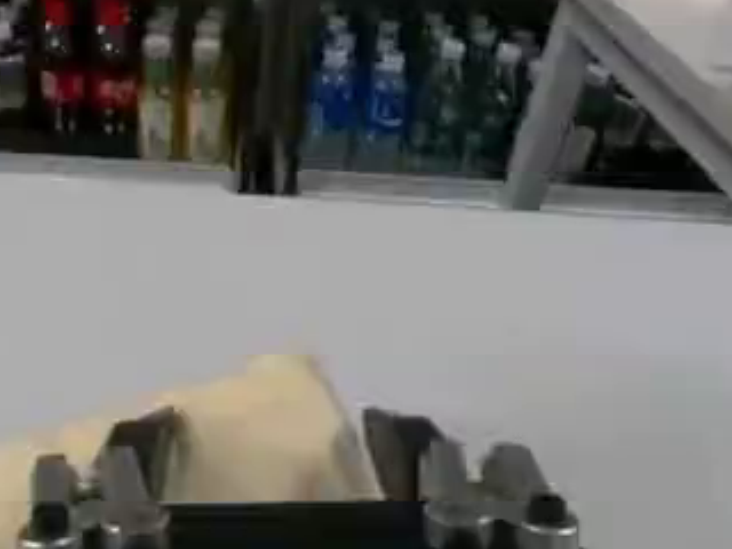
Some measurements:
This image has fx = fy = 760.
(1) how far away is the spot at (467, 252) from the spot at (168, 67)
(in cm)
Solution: 83.4 centimeters
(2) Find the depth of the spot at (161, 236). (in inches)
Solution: 11.8 inches
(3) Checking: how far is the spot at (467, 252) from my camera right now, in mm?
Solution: 326 millimeters
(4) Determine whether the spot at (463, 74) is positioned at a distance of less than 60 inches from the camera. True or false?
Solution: True
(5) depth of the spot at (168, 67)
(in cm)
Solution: 104.2 centimeters
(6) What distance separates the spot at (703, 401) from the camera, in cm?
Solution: 27.6 centimeters
